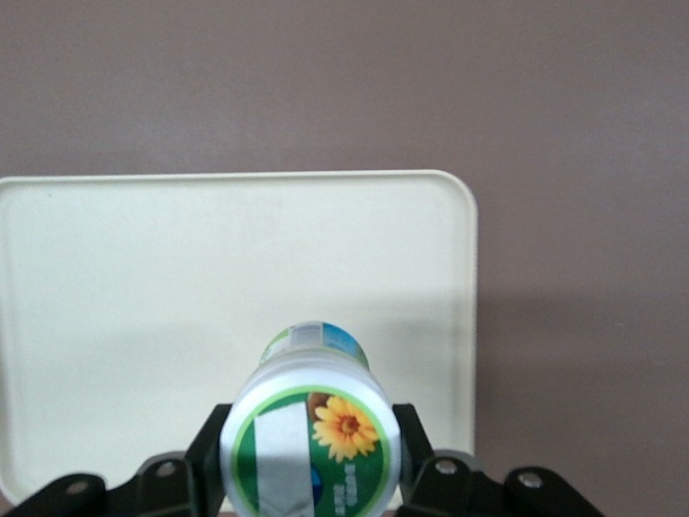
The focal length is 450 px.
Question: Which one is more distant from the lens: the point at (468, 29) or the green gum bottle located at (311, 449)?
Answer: The point at (468, 29).

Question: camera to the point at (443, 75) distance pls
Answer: 34.0 cm.

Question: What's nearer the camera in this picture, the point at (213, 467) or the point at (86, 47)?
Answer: The point at (213, 467).

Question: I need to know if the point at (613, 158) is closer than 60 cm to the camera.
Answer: Yes.

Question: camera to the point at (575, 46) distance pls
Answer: 33.8 cm.

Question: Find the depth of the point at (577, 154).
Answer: 34.5 cm.

